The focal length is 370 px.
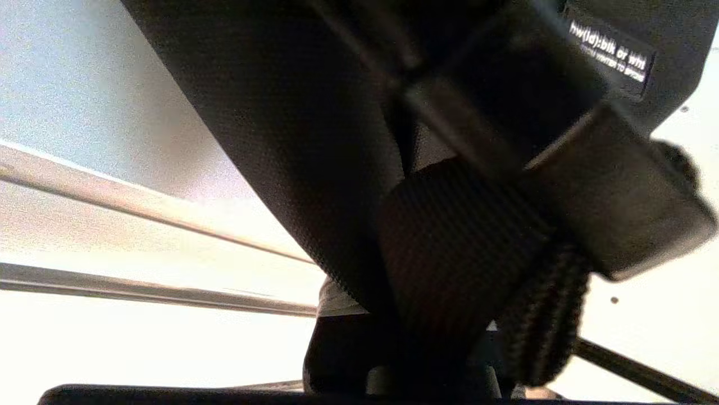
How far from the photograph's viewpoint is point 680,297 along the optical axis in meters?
0.50

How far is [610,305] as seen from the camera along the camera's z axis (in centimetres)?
52.0

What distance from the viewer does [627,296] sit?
20.67 inches
